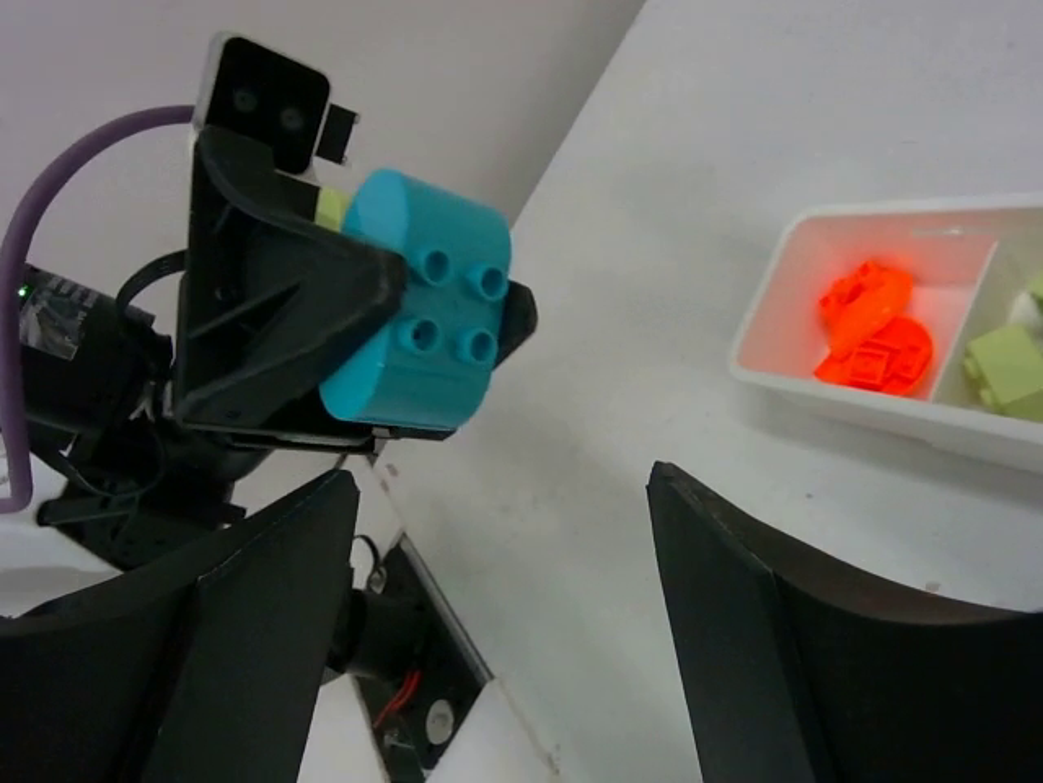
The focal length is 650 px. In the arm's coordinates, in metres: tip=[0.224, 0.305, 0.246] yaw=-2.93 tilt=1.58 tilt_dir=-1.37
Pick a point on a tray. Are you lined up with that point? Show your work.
Tray: pixel (783, 351)
Spot straight below the gripper: (895, 682)
Offset right in the picture ≈ 0.016 m (measured in the arm's xy plane; from this camera angle, the point appears left of the landing spot)
Offset up in the picture ≈ 0.151 m
Picture right, in the arm's axes = (cos(yaw), sin(yaw)) = (cos(-2.93), sin(-2.93)) = (-0.978, -0.210)
Picture up, in the arm's axes = (-sin(yaw), cos(yaw)) = (0.210, -0.978)
Move = offset right * picture right + offset up * picture up = 0.016 * (-0.978, -0.210) + 0.151 * (0.210, -0.978) = (0.016, -0.151) m
New position = tip + move = (0.224, 0.305) + (0.016, -0.151) = (0.240, 0.154) m
Length of the move = sqrt(0.016^2 + (-0.151)^2) = 0.152 m
Lined up (within 0.02 m)? 0.152 >= 0.02, so no
